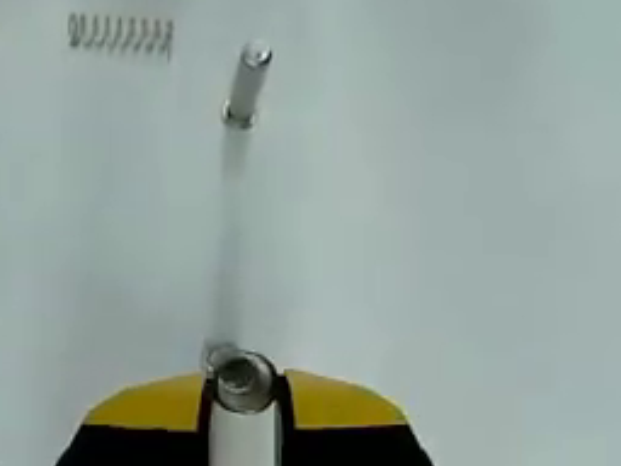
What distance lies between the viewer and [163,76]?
22.7 cm

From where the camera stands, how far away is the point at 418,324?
23.6 centimetres

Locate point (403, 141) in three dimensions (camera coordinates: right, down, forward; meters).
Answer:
(0.047, -0.044, 0.252)

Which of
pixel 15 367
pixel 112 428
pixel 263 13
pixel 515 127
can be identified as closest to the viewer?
pixel 112 428

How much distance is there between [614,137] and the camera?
0.974 ft

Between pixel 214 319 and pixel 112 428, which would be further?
pixel 214 319

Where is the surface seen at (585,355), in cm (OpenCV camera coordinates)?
(15.8, 7.4, 25.9)

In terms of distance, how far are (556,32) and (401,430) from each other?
309mm

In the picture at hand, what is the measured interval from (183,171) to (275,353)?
8.9 cm

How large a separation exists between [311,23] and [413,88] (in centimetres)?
6.4

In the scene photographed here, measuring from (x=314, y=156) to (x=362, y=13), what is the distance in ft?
0.30

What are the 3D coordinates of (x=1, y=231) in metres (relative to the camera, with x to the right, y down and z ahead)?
(-0.132, 0.003, 0.194)

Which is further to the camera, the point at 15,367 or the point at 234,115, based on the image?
the point at 234,115

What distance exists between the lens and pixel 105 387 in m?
0.20

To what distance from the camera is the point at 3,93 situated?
204mm

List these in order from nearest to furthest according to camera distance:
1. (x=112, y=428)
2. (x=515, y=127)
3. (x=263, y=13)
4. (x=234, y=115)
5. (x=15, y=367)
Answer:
(x=112, y=428) < (x=15, y=367) < (x=234, y=115) < (x=263, y=13) < (x=515, y=127)

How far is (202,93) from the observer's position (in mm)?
230

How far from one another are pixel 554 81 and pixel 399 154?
0.13m

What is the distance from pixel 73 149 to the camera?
20.9 cm

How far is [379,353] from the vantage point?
0.749ft

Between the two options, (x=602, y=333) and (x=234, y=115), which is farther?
(x=602, y=333)

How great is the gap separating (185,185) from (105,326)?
0.232 feet

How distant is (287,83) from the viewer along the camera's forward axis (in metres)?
0.24
